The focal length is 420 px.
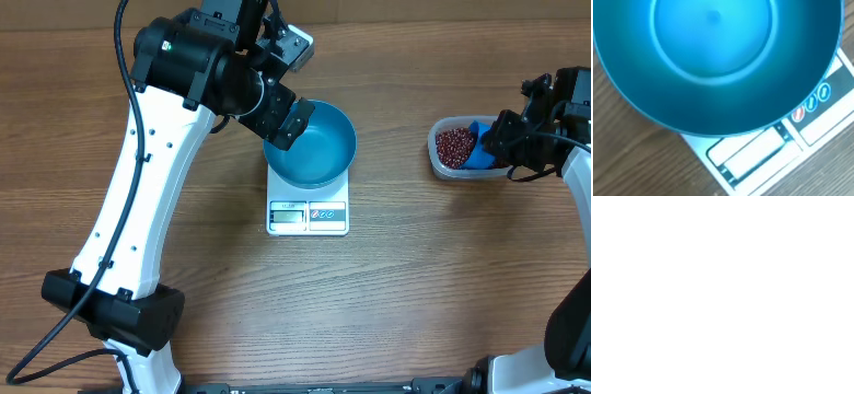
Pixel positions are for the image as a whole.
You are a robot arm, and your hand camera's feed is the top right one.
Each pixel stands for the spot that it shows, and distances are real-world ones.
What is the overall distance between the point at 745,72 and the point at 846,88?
0.095 m

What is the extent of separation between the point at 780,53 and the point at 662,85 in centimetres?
9.5

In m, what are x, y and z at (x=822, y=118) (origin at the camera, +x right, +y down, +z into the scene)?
(0.086, 0.017, 0.372)

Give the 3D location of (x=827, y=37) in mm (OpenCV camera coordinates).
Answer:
(71, -42, 289)

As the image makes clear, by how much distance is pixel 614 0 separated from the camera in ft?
0.945

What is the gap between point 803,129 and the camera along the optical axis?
37.1 centimetres

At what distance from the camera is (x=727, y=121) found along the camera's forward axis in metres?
0.298

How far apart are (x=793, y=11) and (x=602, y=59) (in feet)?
0.485

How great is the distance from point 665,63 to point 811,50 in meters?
0.114

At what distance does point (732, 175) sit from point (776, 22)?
136mm

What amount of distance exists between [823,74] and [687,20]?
0.120 m

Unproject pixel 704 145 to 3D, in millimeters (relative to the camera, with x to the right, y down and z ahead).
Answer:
(-17, 40, 363)

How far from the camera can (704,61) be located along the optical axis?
1.119ft

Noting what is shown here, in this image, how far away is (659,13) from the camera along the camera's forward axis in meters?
0.332

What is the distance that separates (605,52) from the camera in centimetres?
27.5

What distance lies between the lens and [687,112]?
0.303m

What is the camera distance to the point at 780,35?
1.094ft

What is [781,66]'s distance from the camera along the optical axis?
32.5cm
